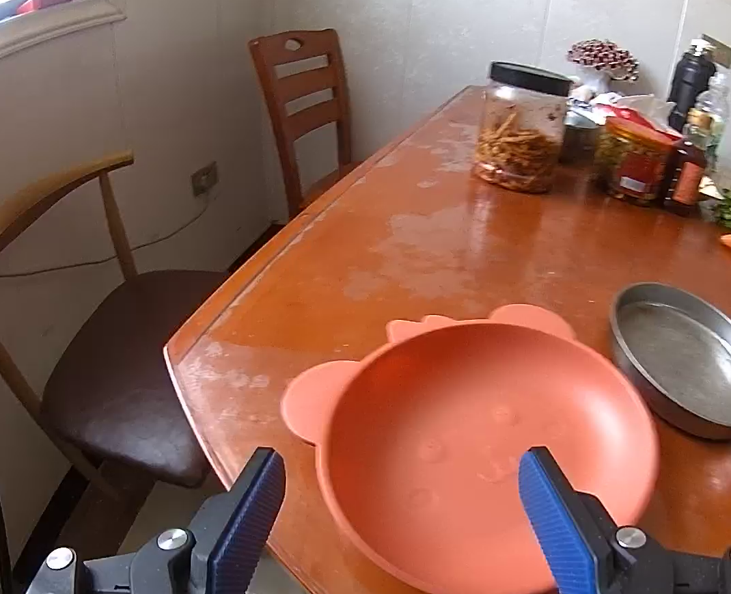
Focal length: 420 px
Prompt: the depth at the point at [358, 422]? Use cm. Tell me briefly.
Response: The range from the camera to the point at [358, 422] is 17.5 cm.

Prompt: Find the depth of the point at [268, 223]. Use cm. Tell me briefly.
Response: Relative to the camera, the point at [268, 223] sits at a depth of 161.4 cm.

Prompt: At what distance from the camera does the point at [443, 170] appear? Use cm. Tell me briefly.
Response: The range from the camera to the point at [443, 170] is 47.1 cm.

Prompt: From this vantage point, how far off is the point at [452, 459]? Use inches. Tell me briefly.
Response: Along the camera's viewing axis, the point at [452, 459] is 7.0 in out.

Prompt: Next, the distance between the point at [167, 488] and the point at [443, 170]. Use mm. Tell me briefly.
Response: The distance from the point at [167, 488] to the point at [443, 170] is 944 mm.

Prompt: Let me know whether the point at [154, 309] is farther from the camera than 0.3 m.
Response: yep

